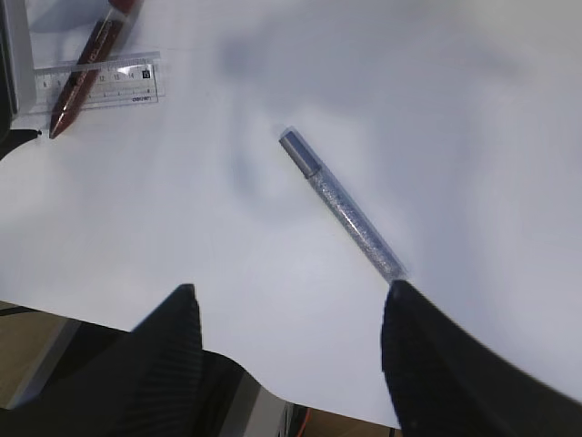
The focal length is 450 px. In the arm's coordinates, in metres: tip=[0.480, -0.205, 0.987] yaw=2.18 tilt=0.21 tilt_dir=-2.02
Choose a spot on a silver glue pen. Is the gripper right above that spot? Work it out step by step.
Silver glue pen: at (322, 179)
Where the gripper would land: (311, 174)
Offset right in the picture ≈ 0.007 m
Offset up in the picture ≈ -0.004 m
Picture right, in the arm's axes = (cos(yaw), sin(yaw)) = (cos(2.18), sin(2.18)) = (-0.572, 0.820)
Picture up, in the arm's axes = (-sin(yaw), cos(yaw)) = (-0.820, -0.572)
Move = offset right * picture right + offset up * picture up = 0.007 * (-0.572, 0.820) + (-0.004) * (-0.820, -0.572) = (-0.001, 0.008) m
New position = tip + move = (0.480, -0.205) + (-0.001, 0.008) = (0.479, -0.197) m
Distance to move = sqrt((-0.001)^2 + 0.008^2) = 0.008 m
Lined up (within 0.02 m)? 0.008 < 0.02, so yes
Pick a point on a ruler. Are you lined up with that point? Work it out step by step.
Ruler: at (128, 79)
Where the gripper would land: (311, 174)
Offset right in the picture ≈ -0.127 m
Offset up in the picture ≈ 0.061 m
Picture right, in the arm's axes = (cos(yaw), sin(yaw)) = (cos(2.18), sin(2.18)) = (-0.572, 0.820)
Picture up, in the arm's axes = (-sin(yaw), cos(yaw)) = (-0.820, -0.572)
Move = offset right * picture right + offset up * picture up = -0.127 * (-0.572, 0.820) + 0.061 * (-0.820, -0.572) = (0.023, -0.139) m
New position = tip + move = (0.480, -0.205) + (0.023, -0.139) = (0.503, -0.344) m
Distance to move = sqrt(0.023^2 + (-0.139)^2) = 0.141 m
Lined up (within 0.02 m)? 0.141 >= 0.02, so no
